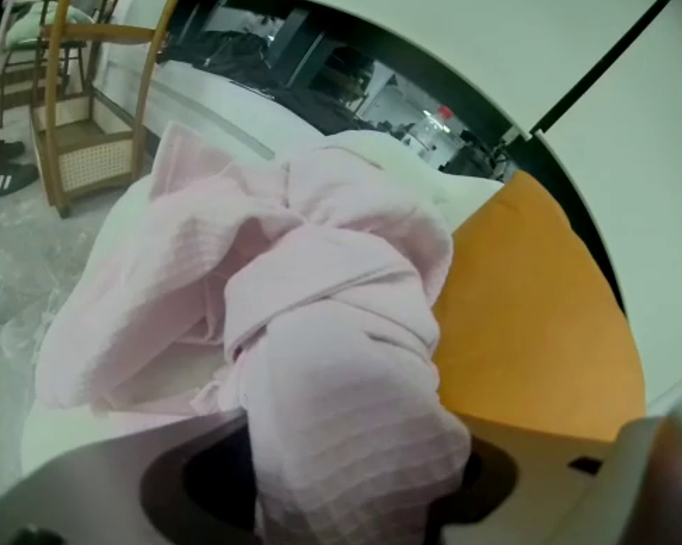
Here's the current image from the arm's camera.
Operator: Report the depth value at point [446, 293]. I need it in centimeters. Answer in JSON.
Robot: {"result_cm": 18.7}
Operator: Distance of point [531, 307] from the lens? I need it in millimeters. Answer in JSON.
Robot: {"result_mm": 154}
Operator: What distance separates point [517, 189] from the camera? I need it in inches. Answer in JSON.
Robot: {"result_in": 8.1}
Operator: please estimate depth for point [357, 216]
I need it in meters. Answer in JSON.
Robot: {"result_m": 0.109}
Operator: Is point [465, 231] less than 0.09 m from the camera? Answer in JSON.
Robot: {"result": false}
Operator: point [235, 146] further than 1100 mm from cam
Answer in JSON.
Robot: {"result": false}
